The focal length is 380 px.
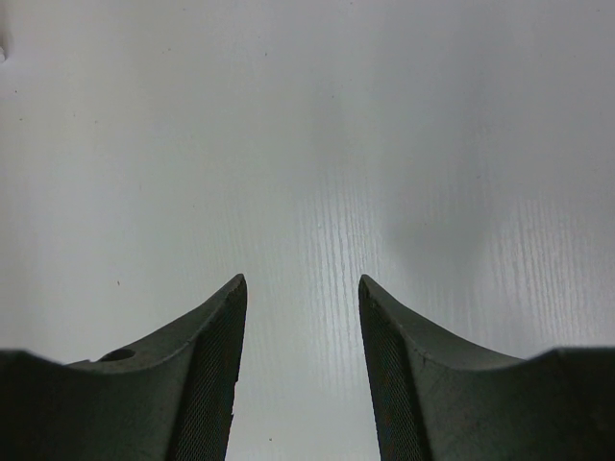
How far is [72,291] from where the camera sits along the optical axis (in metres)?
0.35

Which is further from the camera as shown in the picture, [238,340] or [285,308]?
[285,308]

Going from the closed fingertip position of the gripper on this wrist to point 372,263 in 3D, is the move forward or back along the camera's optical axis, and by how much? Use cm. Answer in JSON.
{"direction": "forward", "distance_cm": 7.2}

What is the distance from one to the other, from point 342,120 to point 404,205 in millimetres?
61

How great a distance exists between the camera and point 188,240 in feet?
0.92

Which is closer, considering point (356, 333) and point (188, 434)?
point (188, 434)

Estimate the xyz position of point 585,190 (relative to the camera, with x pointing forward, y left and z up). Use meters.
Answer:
(0.173, -0.131, 0.019)

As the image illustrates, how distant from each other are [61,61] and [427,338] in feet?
1.25

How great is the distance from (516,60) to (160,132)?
0.771ft

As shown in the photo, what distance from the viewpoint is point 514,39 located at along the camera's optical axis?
7.08 inches

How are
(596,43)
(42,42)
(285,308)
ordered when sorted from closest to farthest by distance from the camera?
(596,43)
(285,308)
(42,42)

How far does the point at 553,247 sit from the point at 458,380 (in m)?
0.17

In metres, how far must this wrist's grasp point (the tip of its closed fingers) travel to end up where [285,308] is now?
0.11

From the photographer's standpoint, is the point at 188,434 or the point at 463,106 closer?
the point at 188,434

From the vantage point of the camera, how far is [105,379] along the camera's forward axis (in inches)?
1.75

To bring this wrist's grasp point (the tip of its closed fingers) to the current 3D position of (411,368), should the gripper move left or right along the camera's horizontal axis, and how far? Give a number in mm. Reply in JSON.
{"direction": "right", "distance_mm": 22}

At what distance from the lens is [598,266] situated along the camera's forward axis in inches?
6.84

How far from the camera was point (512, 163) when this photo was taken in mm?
185

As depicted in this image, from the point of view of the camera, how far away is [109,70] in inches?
11.83

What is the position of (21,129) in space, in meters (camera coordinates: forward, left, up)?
(0.359, 0.274, 0.099)

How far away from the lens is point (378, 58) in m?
0.21

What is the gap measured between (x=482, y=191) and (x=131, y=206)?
25.8cm

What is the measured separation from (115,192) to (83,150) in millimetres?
54

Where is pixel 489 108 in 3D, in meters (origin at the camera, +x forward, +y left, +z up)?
(0.187, -0.092, 0.062)

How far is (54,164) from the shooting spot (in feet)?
1.12

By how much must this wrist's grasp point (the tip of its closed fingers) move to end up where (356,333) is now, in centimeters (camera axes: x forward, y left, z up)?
(8.0, -3.3, -4.2)

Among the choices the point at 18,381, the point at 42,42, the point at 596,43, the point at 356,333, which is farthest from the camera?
the point at 42,42
